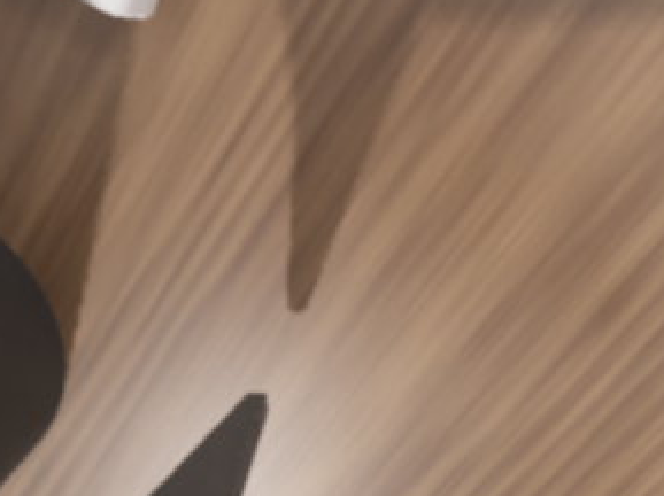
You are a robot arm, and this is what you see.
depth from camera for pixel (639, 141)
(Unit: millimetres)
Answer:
112
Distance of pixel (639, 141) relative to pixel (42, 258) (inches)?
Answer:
4.9
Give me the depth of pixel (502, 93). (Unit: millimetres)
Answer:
112
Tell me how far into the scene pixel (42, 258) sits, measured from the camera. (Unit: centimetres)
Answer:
13.3
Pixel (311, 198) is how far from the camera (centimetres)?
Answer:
12.3
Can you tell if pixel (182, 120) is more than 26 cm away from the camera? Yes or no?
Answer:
no
